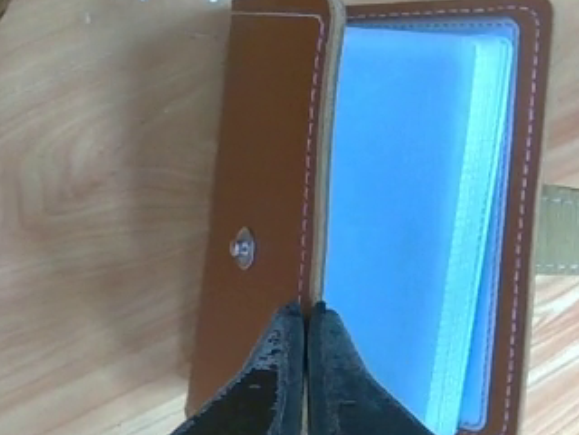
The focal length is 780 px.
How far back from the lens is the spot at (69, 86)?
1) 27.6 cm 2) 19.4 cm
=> 2) 19.4 cm
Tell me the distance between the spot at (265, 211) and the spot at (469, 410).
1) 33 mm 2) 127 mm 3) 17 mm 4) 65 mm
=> 4) 65 mm
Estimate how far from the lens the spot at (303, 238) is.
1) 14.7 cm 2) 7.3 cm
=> 1) 14.7 cm
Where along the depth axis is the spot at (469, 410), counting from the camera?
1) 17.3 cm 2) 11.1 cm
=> 1) 17.3 cm
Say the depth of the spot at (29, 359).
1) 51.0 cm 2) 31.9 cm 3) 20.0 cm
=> 3) 20.0 cm
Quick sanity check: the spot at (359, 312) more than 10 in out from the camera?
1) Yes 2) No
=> 2) No
